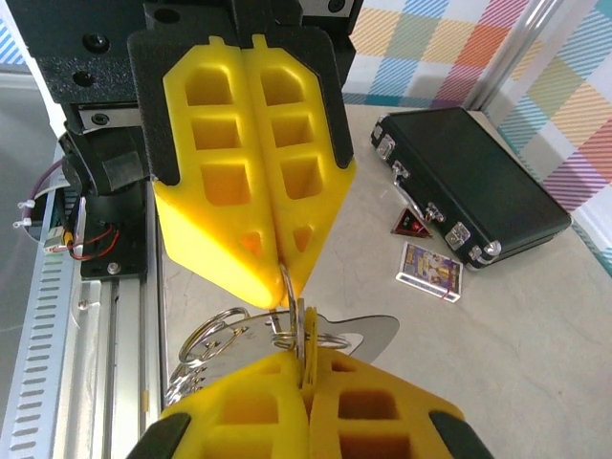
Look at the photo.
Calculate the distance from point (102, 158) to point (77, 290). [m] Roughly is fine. roughly 0.16 m
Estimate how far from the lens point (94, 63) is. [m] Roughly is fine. roughly 0.11 m
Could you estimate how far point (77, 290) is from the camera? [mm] roughly 414 mm
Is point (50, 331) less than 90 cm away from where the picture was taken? yes
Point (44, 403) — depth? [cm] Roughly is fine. roughly 35 cm
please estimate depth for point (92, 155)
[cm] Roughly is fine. roughly 35 cm
